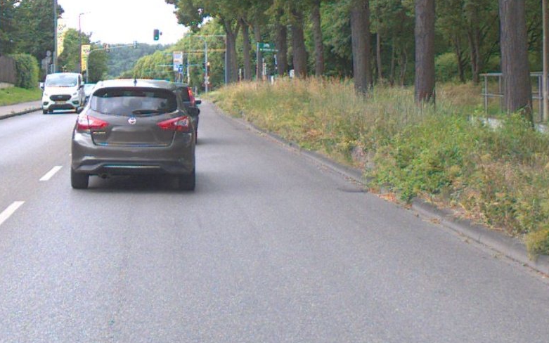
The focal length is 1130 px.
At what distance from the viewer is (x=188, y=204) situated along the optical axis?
1434cm

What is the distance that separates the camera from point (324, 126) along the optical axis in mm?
25375

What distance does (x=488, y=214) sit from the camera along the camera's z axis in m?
12.1

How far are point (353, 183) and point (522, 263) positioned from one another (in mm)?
7607

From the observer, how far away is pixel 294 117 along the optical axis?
3162 cm

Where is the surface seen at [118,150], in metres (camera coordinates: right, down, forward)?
(-2.09, -0.26, 15.15)

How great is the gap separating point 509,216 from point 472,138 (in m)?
3.34

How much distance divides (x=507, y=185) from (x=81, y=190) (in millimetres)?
6313

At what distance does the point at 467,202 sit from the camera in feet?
42.2

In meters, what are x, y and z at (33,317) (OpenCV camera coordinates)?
(-1.58, 0.91, 7.46)

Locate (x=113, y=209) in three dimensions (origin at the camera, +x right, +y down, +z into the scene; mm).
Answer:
(-1950, 434, 13709)

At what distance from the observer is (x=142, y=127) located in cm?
1522

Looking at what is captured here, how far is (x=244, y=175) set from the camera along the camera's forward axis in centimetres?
1902

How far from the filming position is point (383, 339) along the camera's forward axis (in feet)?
23.0

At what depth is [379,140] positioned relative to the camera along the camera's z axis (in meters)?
19.4

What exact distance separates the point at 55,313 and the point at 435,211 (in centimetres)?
711

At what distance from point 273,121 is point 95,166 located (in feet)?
66.6

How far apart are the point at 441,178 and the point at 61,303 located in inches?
299
